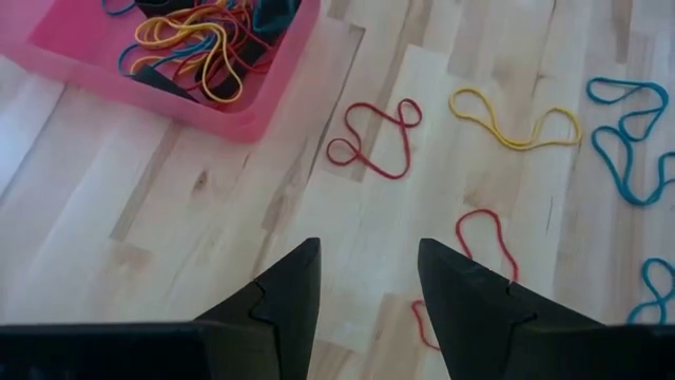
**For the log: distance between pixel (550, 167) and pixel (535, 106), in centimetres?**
As the crow flies, pixel (550, 167) to pixel (535, 106) is 6.4 centimetres.

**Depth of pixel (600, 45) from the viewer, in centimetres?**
From the viewpoint of this photo, pixel (600, 45) is 35.9 centimetres away.

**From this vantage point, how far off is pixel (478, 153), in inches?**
Relative to the camera, pixel (478, 153) sits at a depth of 12.4 inches.

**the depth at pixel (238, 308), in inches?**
Pixel (238, 308) has a depth from the camera of 2.5 inches.

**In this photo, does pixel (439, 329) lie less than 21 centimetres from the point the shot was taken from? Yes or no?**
yes

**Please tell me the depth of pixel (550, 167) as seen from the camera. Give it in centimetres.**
The camera is separated from pixel (550, 167) by 31.7 centimetres.

